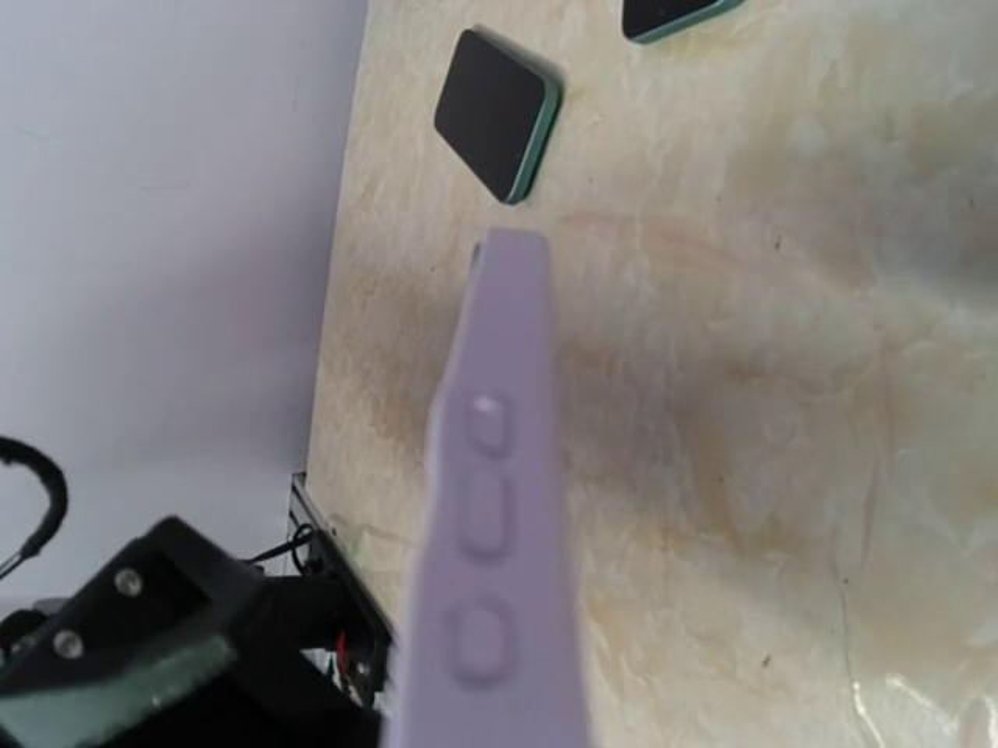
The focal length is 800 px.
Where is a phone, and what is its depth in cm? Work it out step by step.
Location: (496, 108)
Endpoints: (473, 172), (514, 56)
Apparent size = √((514 − 473)² + (172 − 56)²) = 123 px
Actual size ≈ 7.1 cm
Depth = focal length × actual size / apparent size = 800 × 7.1 / 123 = 46.2 cm
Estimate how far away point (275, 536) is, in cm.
86.8
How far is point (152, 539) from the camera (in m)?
0.183
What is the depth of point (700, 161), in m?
0.299
